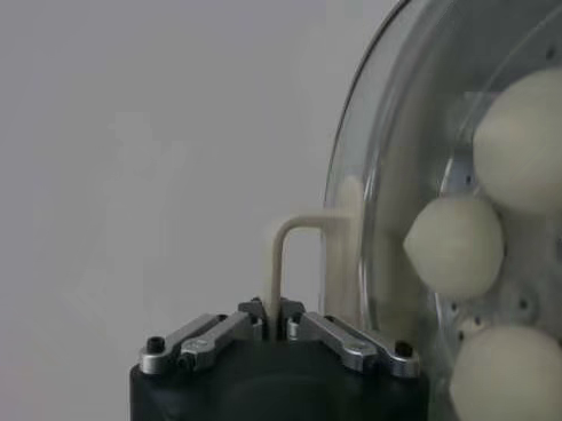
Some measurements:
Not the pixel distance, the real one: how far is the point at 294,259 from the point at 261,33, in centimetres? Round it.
It's about 28 cm.
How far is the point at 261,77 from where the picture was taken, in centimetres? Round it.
I'd estimate 46 cm.
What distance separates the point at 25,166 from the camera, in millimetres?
Roughly 436 mm.
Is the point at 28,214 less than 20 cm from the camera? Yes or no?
No
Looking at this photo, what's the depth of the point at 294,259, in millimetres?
Depth: 486 mm.
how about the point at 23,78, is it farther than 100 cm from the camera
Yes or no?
No
